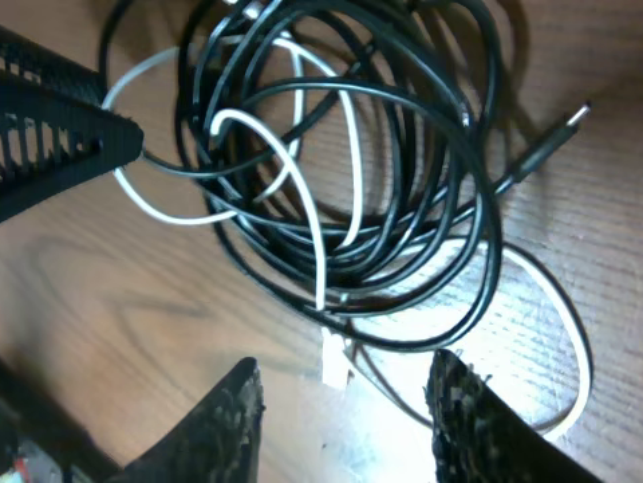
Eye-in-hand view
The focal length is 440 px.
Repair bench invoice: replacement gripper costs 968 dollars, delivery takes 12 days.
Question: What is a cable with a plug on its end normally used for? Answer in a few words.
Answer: Carrying power or signals

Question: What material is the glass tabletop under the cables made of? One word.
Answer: Wood

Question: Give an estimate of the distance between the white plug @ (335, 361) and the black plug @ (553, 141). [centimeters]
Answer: 13.6

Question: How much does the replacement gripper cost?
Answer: The replacement gripper costs 968 dollars.

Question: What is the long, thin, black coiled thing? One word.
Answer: Cable

